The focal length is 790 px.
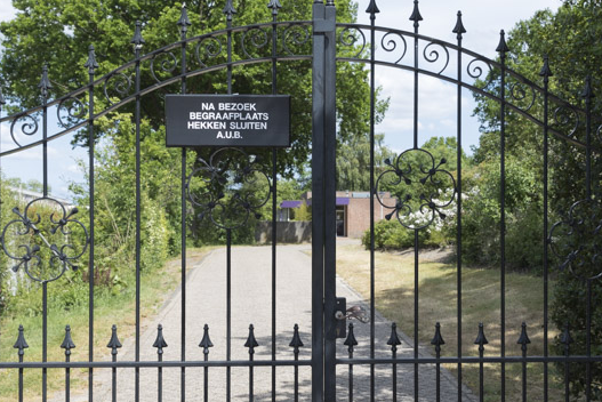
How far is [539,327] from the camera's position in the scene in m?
12.0

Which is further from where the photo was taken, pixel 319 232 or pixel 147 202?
pixel 147 202

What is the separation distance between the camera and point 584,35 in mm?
6588

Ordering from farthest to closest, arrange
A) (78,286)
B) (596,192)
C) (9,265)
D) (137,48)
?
(78,286) > (9,265) > (596,192) > (137,48)

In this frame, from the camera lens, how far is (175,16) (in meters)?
26.3

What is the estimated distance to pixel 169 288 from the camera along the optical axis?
17.4 metres

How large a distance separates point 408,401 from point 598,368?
2181 millimetres

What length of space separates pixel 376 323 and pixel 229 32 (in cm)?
967

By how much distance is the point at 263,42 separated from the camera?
14.9ft

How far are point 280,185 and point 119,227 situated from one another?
2902 centimetres

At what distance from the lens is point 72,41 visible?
92.1ft

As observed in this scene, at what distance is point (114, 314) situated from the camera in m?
12.9

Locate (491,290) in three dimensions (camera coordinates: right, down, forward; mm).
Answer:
(3878, 1826, 16051)

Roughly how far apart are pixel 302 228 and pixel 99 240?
78.4 ft

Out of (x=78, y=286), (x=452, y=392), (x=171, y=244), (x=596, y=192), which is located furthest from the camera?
(x=171, y=244)

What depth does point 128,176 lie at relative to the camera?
17.6 m

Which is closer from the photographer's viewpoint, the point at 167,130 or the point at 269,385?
the point at 167,130

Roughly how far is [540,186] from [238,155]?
16.4 m

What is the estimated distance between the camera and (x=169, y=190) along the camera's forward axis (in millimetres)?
22591

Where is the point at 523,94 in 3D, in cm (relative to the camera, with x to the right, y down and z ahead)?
(129, -62, 462)

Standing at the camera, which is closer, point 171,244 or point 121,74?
point 121,74

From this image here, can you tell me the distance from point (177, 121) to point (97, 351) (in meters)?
6.39

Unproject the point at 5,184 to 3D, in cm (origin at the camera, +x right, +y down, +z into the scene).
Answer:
(-450, -25, 1212)
